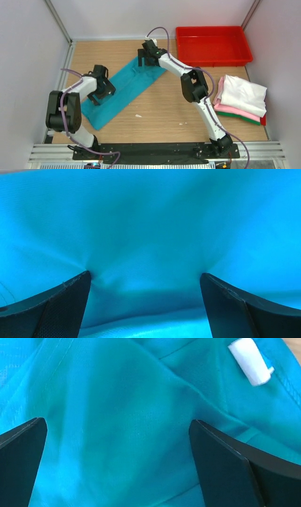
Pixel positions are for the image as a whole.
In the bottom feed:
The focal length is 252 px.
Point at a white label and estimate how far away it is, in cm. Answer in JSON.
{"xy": [249, 360], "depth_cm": 13.4}
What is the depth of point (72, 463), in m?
0.160
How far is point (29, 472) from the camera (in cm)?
12.4
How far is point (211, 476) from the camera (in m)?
0.113
